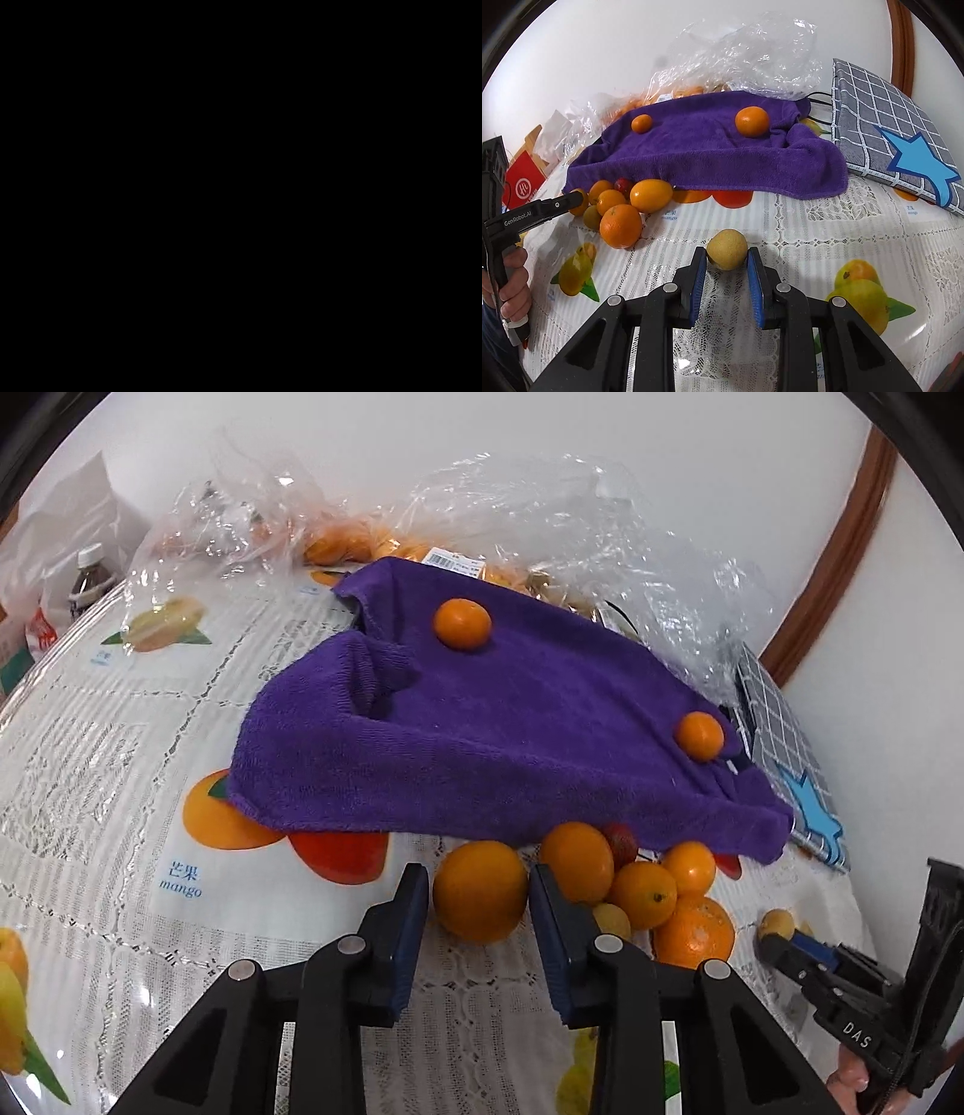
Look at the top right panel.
Operator: Give me the width of the round yellow fruit at (727, 253), please. Reply in plain English.
Robot: I'd say 26mm.
